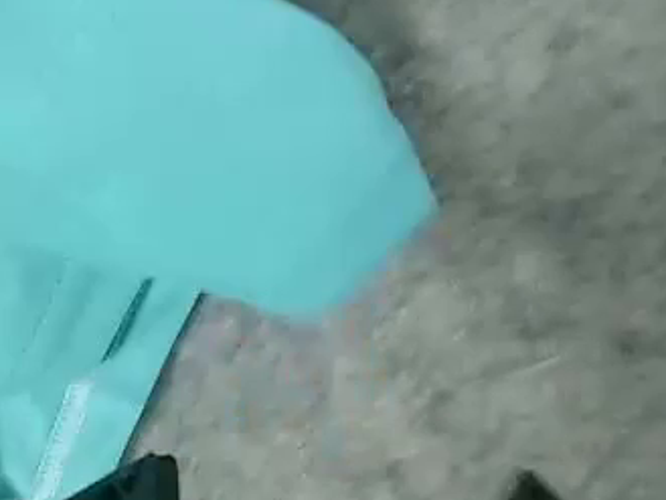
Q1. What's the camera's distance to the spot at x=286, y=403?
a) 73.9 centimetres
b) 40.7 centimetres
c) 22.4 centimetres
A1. c) 22.4 centimetres

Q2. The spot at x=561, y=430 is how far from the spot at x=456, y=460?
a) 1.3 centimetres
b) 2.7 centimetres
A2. b) 2.7 centimetres

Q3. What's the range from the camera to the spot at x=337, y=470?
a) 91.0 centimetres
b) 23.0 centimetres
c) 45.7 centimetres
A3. b) 23.0 centimetres

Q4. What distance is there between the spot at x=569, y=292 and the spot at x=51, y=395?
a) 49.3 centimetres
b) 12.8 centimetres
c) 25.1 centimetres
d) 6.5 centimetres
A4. b) 12.8 centimetres

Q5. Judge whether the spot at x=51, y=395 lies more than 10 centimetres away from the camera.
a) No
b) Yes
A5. b) Yes

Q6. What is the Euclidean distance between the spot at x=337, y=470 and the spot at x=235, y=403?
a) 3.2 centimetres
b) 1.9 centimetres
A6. a) 3.2 centimetres

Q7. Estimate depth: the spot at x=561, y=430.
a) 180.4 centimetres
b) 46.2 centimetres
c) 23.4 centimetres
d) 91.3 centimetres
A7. c) 23.4 centimetres

